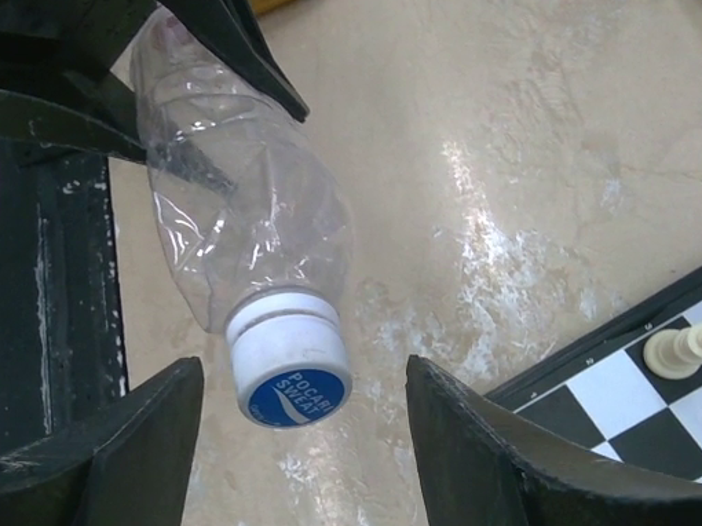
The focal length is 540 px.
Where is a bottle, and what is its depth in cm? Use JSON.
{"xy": [251, 214], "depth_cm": 15.2}
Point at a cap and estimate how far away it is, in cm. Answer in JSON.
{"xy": [291, 372], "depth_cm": 12.7}
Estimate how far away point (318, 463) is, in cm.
34.2
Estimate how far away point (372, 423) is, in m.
0.34
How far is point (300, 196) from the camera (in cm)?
15.4
